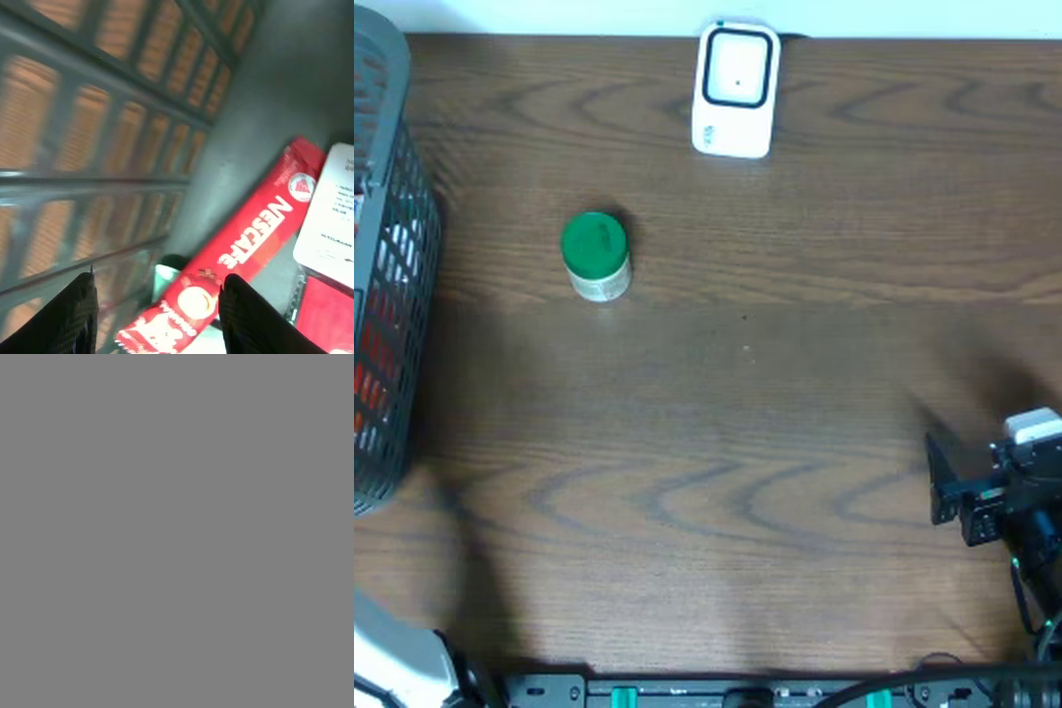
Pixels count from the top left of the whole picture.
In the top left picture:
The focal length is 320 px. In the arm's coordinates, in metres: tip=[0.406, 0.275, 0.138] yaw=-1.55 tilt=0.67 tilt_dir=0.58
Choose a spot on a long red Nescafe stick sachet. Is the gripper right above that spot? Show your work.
Long red Nescafe stick sachet: pixel (240, 241)
Where the gripper would land: (225, 247)
Error right in the picture: about 0.009 m
Error up in the picture: about 0.004 m
Picture right, in the arm's axes = (cos(yaw), sin(yaw)) = (cos(-1.55), sin(-1.55)) = (0.021, -1.000)
Picture up, in the arm's axes = (-sin(yaw), cos(yaw)) = (1.000, 0.021)
Move = error right * picture right + error up * picture up = 0.009 * (0.021, -1.000) + 0.004 * (1.000, 0.021) = (0.004, -0.009) m
Target = tip + move = (0.406, 0.275) + (0.004, -0.009) = (0.410, 0.266) m
Distance to move = sqrt(0.004^2 + (-0.009)^2) = 0.010 m
Lined up (within 0.02 m)? 0.010 < 0.02, so yes
